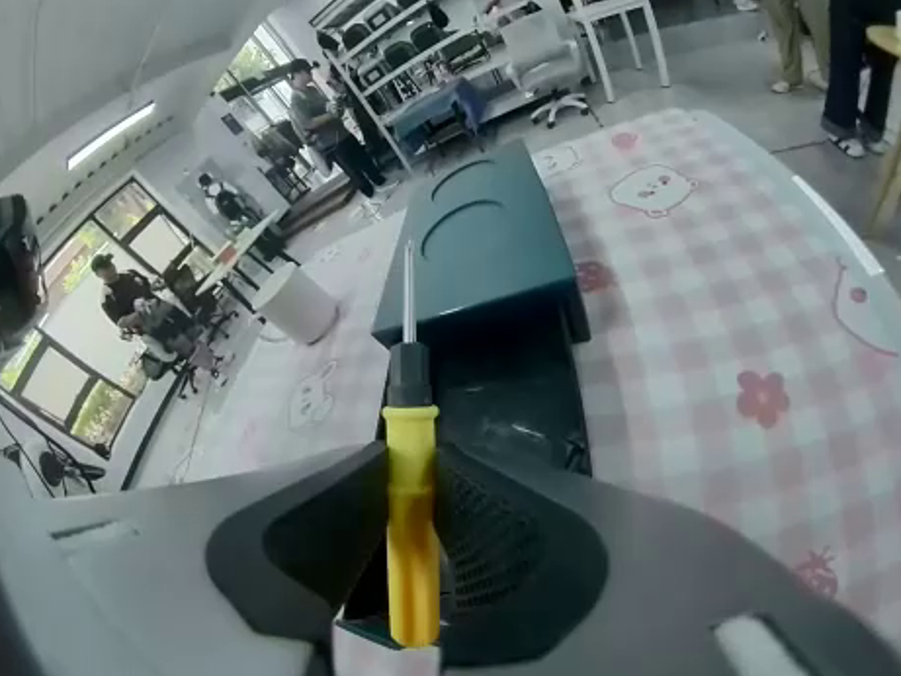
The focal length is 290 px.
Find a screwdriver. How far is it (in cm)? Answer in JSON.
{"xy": [413, 548], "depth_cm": 8.7}
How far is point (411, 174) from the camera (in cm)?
305.6
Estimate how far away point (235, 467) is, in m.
0.33
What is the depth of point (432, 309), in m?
0.20
